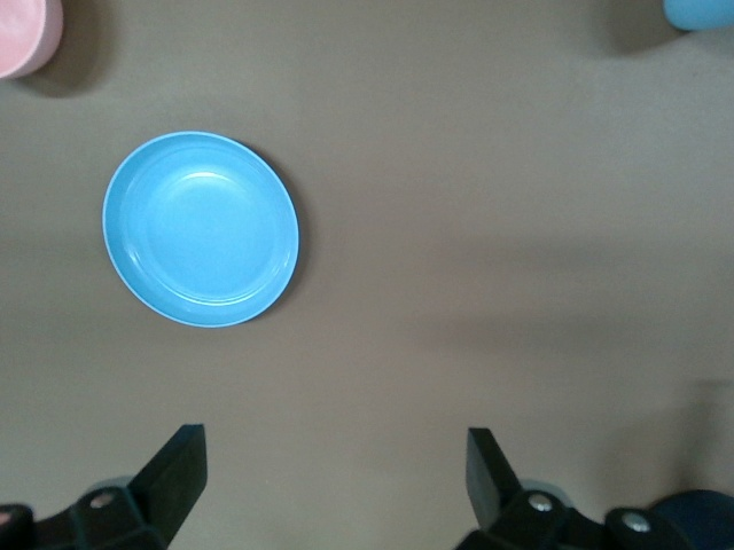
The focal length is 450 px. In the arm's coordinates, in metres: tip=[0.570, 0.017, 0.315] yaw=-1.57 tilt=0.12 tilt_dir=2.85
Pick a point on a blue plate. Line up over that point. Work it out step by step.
Blue plate: pixel (200, 224)
Going straight down, the gripper lands at: (367, 265)
Gap right in the image ~ -0.172 m
Gap up in the image ~ 0.045 m
Image right, in the arm's axes = (cos(yaw), sin(yaw)) = (cos(-1.57), sin(-1.57)) = (0.001, -1.000)
Image up, in the arm's axes = (-sin(yaw), cos(yaw)) = (1.000, 0.001)
Move = gap right * image right + gap up * image up = -0.172 * (0.001, -1.000) + 0.045 * (1.000, 0.001) = (0.045, 0.172) m
Target = tip + move = (0.570, 0.017) + (0.045, 0.172) = (0.615, 0.189) m
Length of the move = sqrt(0.045**2 + 0.172**2) = 0.178 m
Lined up already (within 0.02 m)? 0.178 >= 0.02, so no
